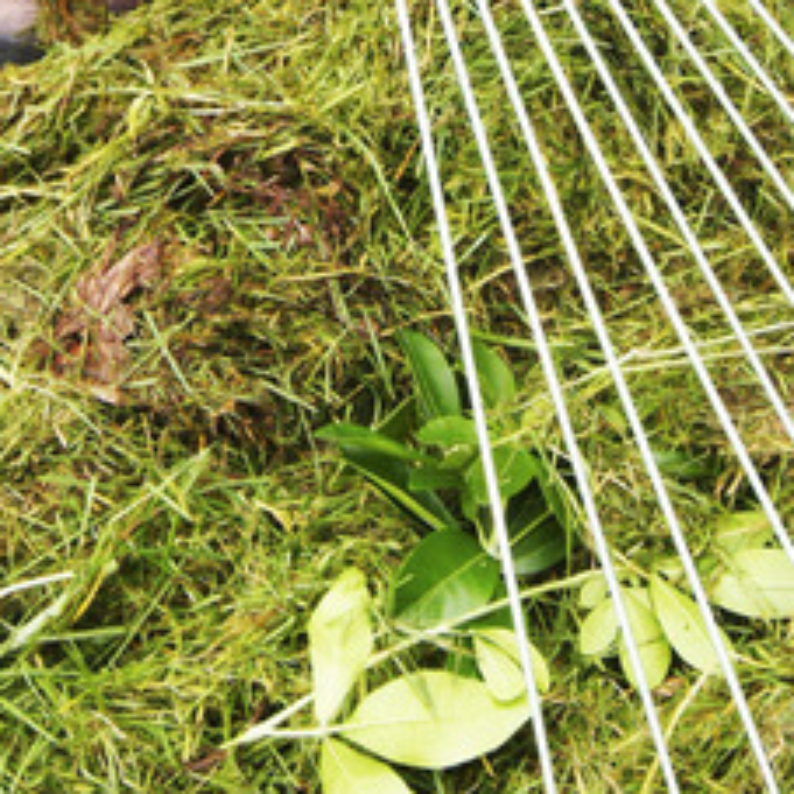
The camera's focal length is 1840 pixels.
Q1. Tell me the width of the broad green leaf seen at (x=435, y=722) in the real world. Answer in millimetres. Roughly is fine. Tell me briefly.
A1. 41mm wide.

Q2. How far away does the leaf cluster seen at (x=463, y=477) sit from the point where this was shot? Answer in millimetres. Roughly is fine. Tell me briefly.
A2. It's 850mm away.

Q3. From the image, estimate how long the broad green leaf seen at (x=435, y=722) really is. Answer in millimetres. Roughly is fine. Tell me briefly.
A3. 80mm, roughly.

